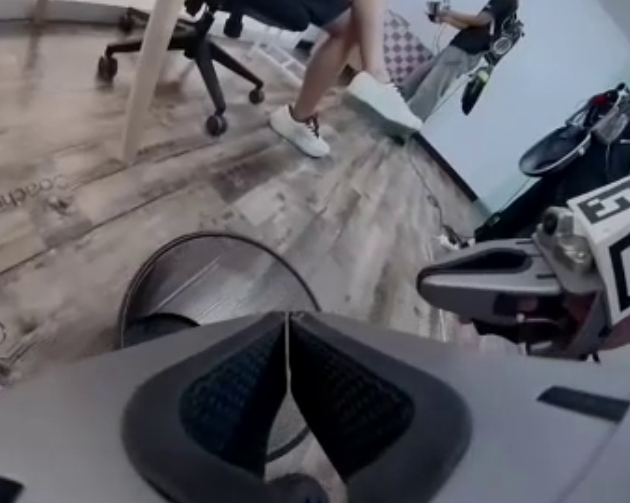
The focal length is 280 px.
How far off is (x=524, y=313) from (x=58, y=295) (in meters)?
0.58

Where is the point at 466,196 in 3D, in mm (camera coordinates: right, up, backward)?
(1723, 550, -2971)

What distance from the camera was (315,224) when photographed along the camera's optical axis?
3.025ft

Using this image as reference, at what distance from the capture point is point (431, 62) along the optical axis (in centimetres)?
202.2

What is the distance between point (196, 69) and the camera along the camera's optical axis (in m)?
0.92

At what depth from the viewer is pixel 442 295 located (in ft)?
0.70

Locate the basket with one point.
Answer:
[183, 276]

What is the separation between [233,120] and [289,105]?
0.838ft

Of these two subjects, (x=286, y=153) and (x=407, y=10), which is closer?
(x=286, y=153)

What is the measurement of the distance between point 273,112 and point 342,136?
23.02 inches

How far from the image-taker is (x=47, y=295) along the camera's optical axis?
0.35 meters

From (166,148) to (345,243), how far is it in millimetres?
644

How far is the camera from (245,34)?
138.5 centimetres

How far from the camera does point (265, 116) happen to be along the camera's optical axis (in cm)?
108.4

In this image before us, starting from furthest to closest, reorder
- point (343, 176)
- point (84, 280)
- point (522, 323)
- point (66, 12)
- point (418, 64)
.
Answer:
1. point (418, 64)
2. point (343, 176)
3. point (66, 12)
4. point (84, 280)
5. point (522, 323)

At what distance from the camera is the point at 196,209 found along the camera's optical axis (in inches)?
24.91

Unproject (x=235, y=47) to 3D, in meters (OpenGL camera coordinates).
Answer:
(-0.452, 1.164, -1.293)

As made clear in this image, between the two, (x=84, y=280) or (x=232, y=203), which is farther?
(x=232, y=203)
